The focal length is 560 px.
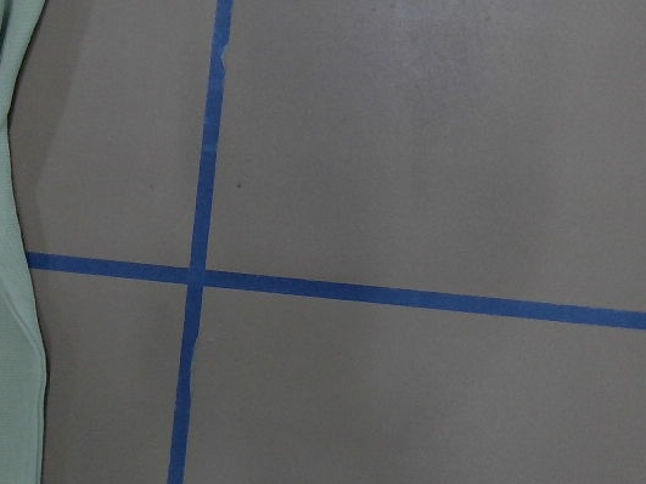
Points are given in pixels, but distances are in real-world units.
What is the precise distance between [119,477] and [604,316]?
0.994 ft

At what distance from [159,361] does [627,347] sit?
0.27m

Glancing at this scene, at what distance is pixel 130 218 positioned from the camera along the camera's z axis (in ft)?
1.13

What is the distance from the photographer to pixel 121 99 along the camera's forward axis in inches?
13.59

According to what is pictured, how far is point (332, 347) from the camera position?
333 millimetres

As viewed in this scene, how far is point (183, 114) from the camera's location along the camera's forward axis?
1.124 feet

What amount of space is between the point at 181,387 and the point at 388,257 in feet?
0.48

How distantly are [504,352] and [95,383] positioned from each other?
0.808 ft

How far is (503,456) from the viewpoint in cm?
32.6

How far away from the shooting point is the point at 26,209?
0.35 metres

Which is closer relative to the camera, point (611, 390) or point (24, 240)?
point (611, 390)

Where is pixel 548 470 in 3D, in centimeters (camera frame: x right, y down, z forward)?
(13.0, 13.2, 32.4)

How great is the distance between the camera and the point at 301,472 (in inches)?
13.10

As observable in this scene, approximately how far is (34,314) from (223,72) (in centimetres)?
18.6

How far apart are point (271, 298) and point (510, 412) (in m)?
0.15

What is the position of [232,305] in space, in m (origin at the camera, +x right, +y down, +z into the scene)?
(-0.054, 0.039, 0.338)

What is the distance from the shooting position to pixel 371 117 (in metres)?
0.34

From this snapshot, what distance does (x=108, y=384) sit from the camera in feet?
1.12

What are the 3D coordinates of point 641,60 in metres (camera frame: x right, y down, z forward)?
(0.182, -0.104, 0.325)
